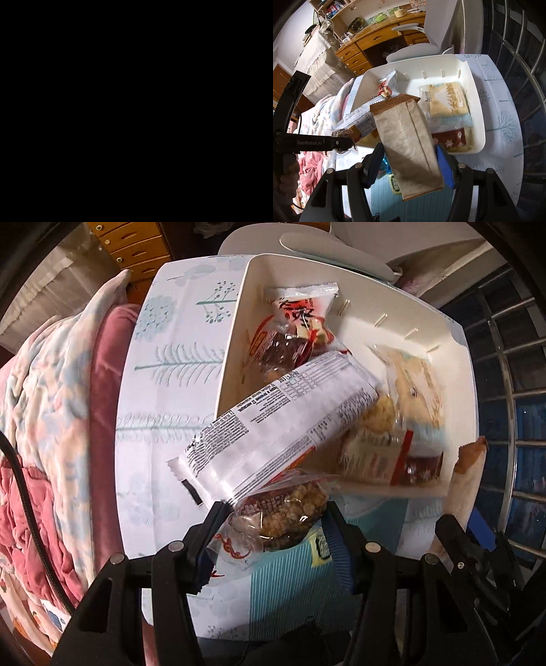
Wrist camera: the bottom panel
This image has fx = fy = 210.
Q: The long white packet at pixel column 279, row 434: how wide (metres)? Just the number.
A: 0.051
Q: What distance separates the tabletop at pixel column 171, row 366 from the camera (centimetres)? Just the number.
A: 23.3
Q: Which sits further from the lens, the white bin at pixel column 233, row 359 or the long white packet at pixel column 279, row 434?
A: white bin
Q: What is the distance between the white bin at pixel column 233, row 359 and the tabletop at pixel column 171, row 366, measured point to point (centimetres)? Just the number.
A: 12.3
